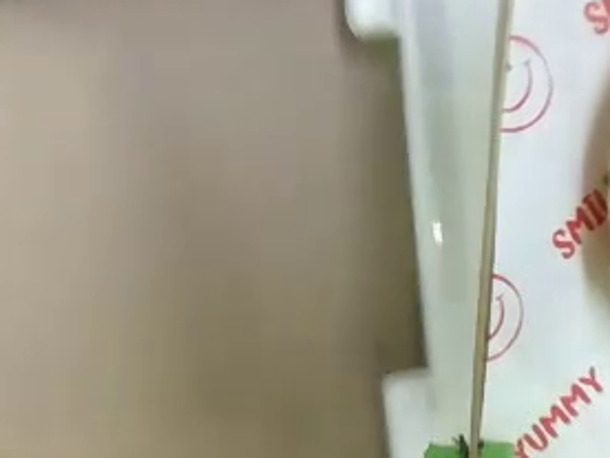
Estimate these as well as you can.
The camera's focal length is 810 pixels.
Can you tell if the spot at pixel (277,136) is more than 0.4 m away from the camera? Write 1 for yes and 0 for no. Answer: 0
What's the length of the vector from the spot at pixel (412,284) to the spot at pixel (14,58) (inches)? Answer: 5.3
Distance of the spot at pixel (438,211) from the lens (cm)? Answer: 21.1
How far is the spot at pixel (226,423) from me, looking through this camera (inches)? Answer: 9.4
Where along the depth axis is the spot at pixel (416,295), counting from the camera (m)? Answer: 0.231
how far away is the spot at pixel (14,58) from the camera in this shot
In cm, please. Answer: 22.5
